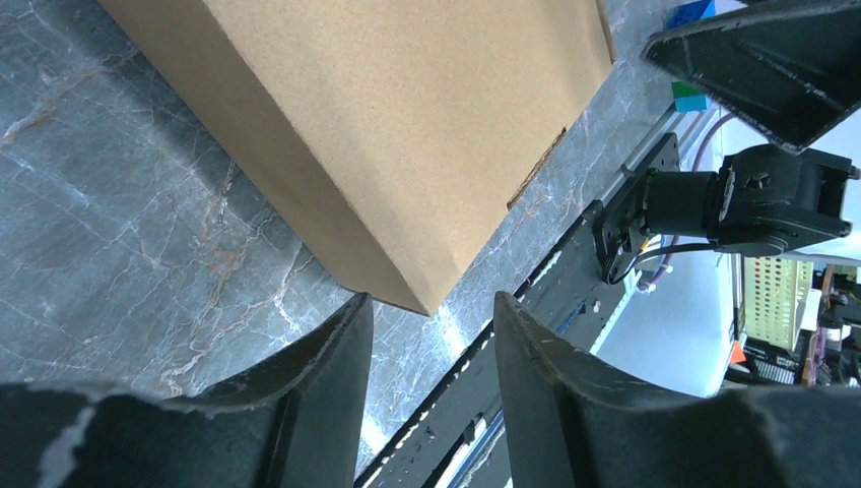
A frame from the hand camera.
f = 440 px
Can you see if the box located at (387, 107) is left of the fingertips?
yes
